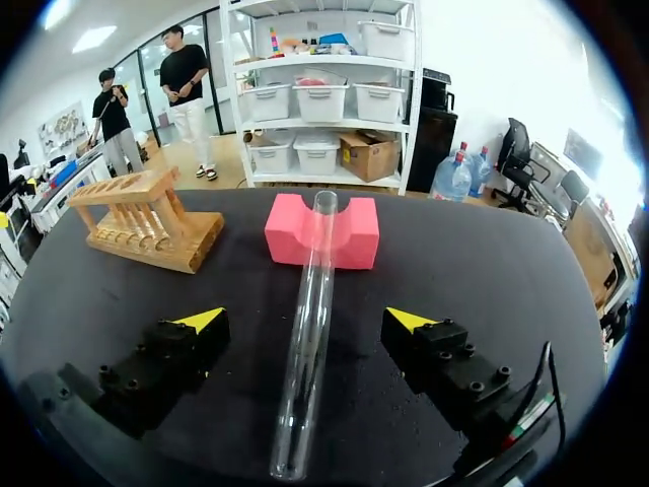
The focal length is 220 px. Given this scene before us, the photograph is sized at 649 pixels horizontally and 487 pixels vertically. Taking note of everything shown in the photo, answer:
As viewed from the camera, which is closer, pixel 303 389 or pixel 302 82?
pixel 303 389

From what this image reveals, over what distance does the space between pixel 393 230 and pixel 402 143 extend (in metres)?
1.441

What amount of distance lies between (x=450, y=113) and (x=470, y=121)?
1.552 feet

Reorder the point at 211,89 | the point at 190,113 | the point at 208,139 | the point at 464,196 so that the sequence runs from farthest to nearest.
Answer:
1. the point at 211,89
2. the point at 208,139
3. the point at 190,113
4. the point at 464,196

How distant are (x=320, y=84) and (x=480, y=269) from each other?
1.143 meters

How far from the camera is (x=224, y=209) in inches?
8.90

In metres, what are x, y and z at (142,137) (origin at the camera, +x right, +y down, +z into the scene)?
(-3.072, -1.795, 2.685)

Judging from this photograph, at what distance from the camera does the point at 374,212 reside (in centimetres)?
14.9

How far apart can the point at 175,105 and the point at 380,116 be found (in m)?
1.694

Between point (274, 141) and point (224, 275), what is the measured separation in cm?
145.6

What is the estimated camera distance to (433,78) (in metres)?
1.046

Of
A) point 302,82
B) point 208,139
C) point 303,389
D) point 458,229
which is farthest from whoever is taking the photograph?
point 208,139

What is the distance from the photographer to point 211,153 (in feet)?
6.175

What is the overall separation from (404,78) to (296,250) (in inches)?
70.18

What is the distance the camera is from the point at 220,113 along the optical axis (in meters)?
2.851

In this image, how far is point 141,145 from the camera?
2.687 meters

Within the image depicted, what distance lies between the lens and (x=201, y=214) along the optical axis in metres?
0.199

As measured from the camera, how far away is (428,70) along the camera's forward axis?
1037 millimetres

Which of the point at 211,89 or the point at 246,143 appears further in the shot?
the point at 211,89

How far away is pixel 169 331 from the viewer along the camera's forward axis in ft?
0.203

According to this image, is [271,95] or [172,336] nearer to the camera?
[172,336]

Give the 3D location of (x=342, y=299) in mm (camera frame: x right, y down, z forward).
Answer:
(22, 45, 144)

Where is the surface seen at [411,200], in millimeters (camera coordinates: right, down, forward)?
(116, -41, 228)
